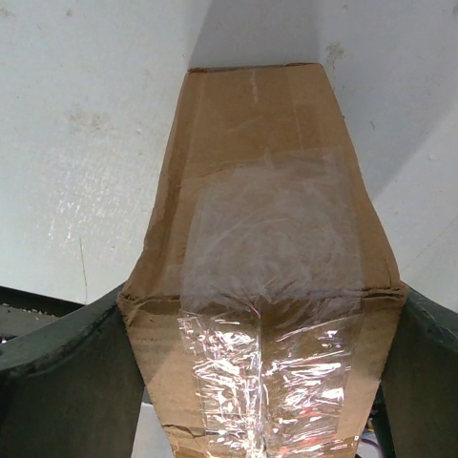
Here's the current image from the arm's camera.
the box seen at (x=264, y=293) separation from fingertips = 4 centimeters
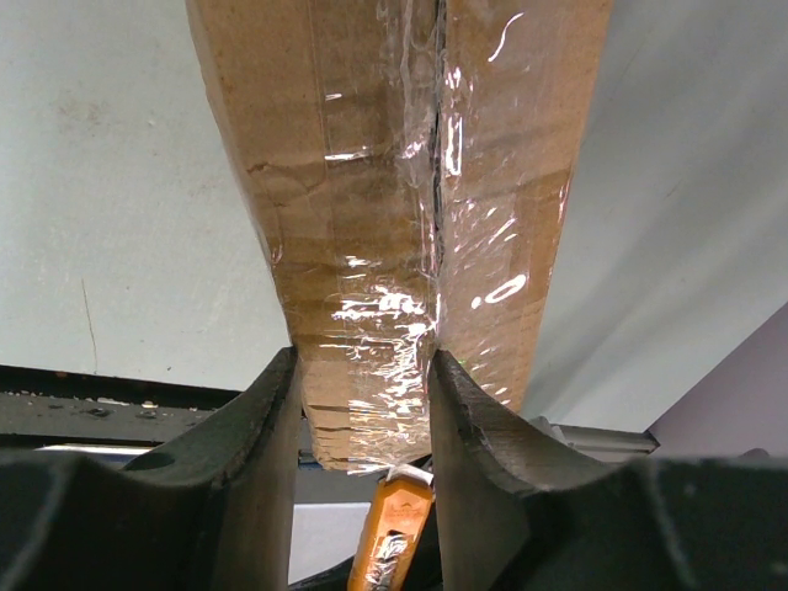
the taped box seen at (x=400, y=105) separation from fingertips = 7 centimeters
